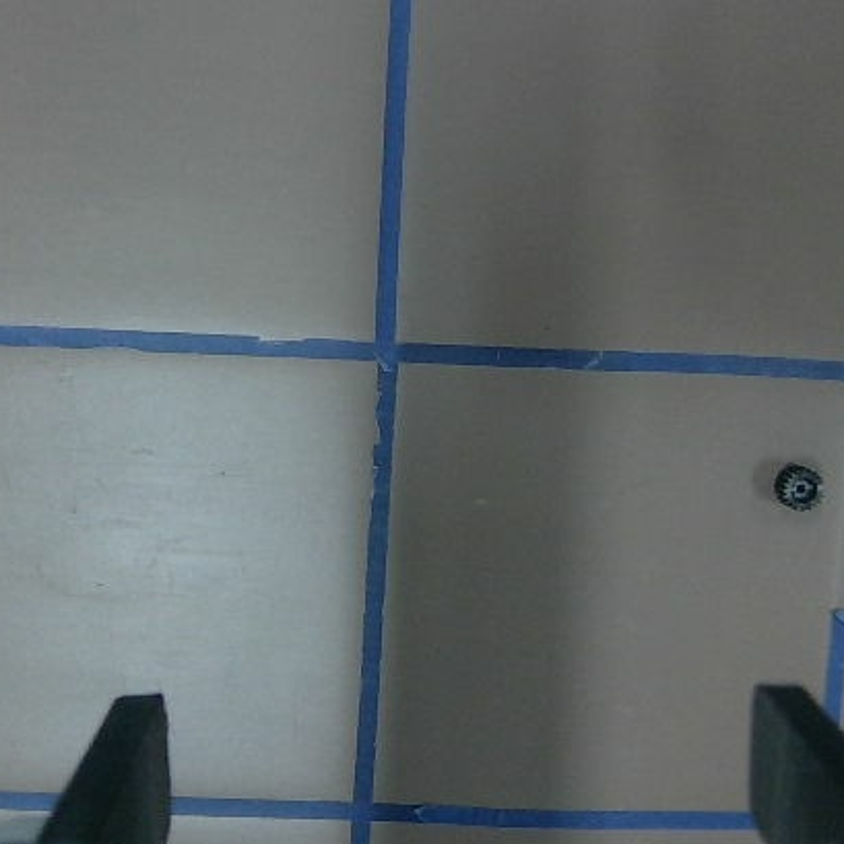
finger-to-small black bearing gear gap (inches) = 14.7
